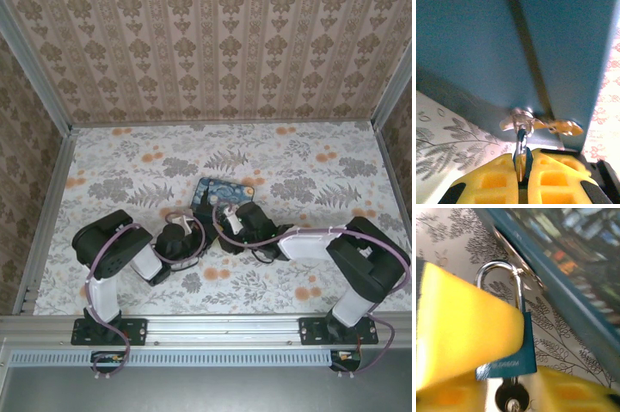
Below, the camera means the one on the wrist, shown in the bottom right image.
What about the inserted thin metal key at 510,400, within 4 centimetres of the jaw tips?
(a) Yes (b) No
a
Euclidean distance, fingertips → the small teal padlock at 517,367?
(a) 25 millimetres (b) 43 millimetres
a
